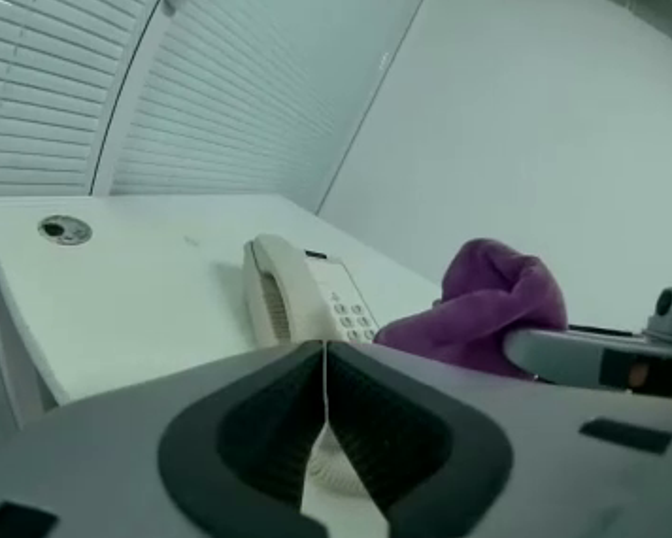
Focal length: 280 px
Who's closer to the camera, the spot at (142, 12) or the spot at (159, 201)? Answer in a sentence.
Between the spot at (142, 12) and the spot at (159, 201), the one more in the foreground is the spot at (142, 12).
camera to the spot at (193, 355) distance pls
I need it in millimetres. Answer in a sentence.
The spot at (193, 355) has a depth from the camera of 258 mm.
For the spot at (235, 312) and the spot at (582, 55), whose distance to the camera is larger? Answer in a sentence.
Between the spot at (235, 312) and the spot at (582, 55), the greater distance from the camera belongs to the spot at (582, 55).
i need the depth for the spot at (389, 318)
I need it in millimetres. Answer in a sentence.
The spot at (389, 318) is at a depth of 536 mm.
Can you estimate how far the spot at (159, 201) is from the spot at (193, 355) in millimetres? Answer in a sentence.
The 3D distance between the spot at (193, 355) and the spot at (159, 201) comes to 367 mm.
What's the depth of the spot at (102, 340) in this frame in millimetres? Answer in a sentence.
The distance between the camera and the spot at (102, 340) comes out to 212 mm.
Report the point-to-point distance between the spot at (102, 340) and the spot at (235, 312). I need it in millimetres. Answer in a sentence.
The direct distance between the spot at (102, 340) and the spot at (235, 312) works out to 155 mm.
